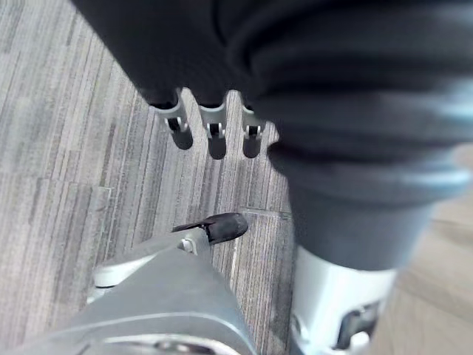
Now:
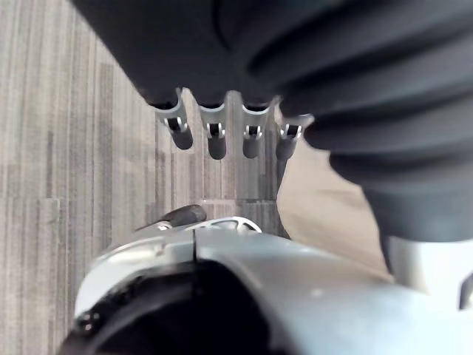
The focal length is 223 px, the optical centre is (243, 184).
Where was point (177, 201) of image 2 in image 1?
[221, 206]
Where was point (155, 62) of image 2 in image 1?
on the gripper
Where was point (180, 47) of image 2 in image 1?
on the gripper
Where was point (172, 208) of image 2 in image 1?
[215, 212]
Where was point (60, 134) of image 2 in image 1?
[122, 127]
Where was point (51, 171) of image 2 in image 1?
[108, 160]
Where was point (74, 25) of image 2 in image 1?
hidden
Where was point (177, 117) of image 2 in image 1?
on the gripper
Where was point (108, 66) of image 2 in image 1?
hidden
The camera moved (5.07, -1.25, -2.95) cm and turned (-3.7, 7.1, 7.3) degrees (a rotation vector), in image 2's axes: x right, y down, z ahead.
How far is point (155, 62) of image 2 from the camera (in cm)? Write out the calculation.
Same point in image 1: it moves with the camera, so can't triangulate
Depth by eye ≈ 7.0 cm
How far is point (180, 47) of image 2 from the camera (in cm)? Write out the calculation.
Same point in image 1: it moves with the camera, so can't triangulate
Depth by eye ≈ 6.2 cm
